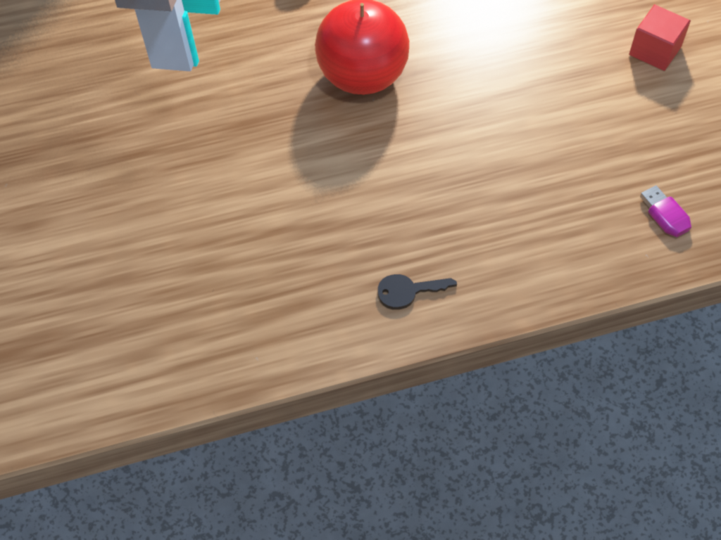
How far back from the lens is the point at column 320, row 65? about 28.4 inches
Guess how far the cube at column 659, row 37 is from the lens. about 28.8 inches
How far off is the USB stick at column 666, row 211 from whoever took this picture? about 26.9 inches
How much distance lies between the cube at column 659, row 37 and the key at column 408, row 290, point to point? about 9.8 inches
